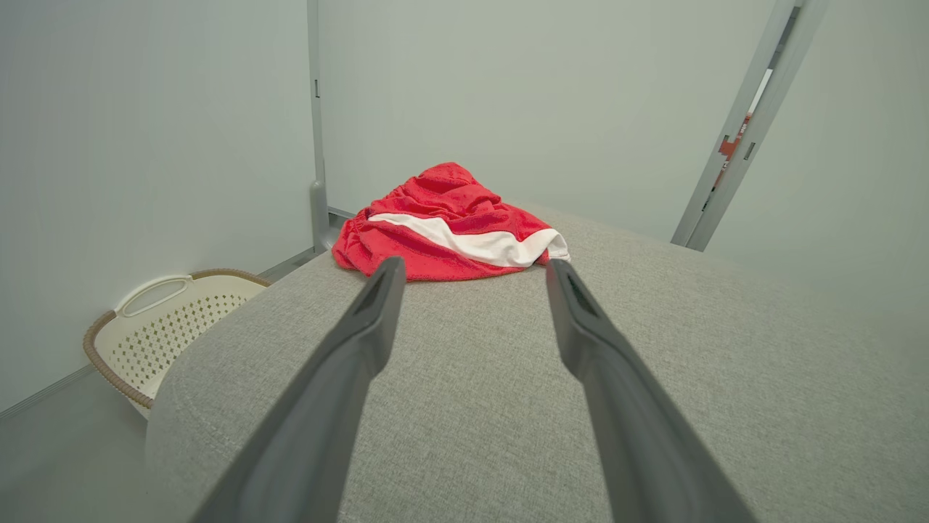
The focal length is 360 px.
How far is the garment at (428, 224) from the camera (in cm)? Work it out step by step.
Physical size ~ 20.6 cm
Endpoints: (338, 238), (526, 211)
Size in the image = sqrt((526 - 338)**2 + (238 - 211)**2) = 190 px
Depth = focal length * physical size / size in the image = 360 * 20.6 / 190 = 39.0 cm
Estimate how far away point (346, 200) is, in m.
1.064
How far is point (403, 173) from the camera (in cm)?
96.0
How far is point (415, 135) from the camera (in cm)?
90.6
